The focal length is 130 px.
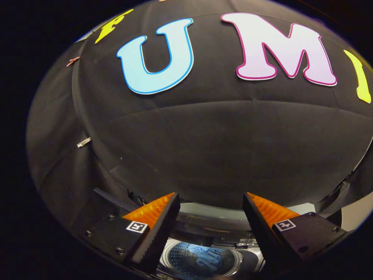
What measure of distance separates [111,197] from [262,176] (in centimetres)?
109.8

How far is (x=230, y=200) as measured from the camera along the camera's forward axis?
1.976ft

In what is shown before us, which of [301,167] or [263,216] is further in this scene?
[301,167]

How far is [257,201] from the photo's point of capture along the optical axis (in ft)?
0.346

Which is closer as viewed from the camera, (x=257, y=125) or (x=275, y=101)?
(x=275, y=101)

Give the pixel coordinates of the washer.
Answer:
[245,259]

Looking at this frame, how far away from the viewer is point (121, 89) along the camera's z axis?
437mm

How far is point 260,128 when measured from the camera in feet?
1.117

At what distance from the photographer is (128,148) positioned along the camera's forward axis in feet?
2.014

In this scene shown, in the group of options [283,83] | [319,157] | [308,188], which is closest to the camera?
[283,83]

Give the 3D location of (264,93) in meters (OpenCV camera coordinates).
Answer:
(0.208, -0.154, 0.284)

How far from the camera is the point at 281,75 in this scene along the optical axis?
0.764 ft

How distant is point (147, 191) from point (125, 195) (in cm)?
28.5

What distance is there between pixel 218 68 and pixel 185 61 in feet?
0.336

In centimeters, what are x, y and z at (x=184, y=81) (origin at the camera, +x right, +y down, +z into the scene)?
(-1.4, -20.2, 35.0)

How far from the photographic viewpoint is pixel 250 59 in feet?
0.807

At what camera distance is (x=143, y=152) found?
23.04 inches

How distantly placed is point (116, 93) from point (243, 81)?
1.604 ft

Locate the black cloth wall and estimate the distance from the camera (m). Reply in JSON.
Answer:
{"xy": [217, 148], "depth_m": 0.436}
